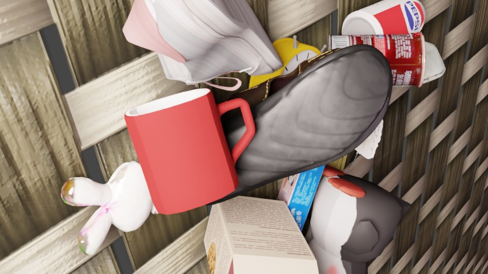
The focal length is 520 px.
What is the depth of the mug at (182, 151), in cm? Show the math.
Edges: (139, 165), (255, 126)
Physical size across the line of sight ~ 11.8 cm
Size in pixels = sqrt((255 - 139)**2 + (165 - 126)**2) = 122 px
Distance from the camera = focal length * physical size / size in pixels = 520 * 11.8 / 122 = 50.3 cm
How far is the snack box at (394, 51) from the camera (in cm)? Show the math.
Edges: (330, 48), (425, 45)
Physical size across the line of sight ~ 12.4 cm
Size in pixels = sqrt((425 - 330)**2 + (48 - 45)**2) = 95 px
Distance from the camera = focal length * physical size / size in pixels = 520 * 12.4 / 95 = 67.9 cm
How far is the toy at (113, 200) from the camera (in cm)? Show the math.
Edges: (63, 200), (143, 172)
Physical size across the line of sight ~ 8.5 cm
Size in pixels = sqrt((143 - 63)**2 + (200 - 172)**2) = 85 px
Distance from the camera = focal length * physical size / size in pixels = 520 * 8.5 / 85 = 52.0 cm
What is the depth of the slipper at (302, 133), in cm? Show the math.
Edges: (213, 203), (382, 54)
Physical size across the line of sight ~ 24.9 cm
Size in pixels = sqrt((382 - 213)**2 + (203 - 54)**2) = 225 px
Distance from the camera = focal length * physical size / size in pixels = 520 * 24.9 / 225 = 57.5 cm
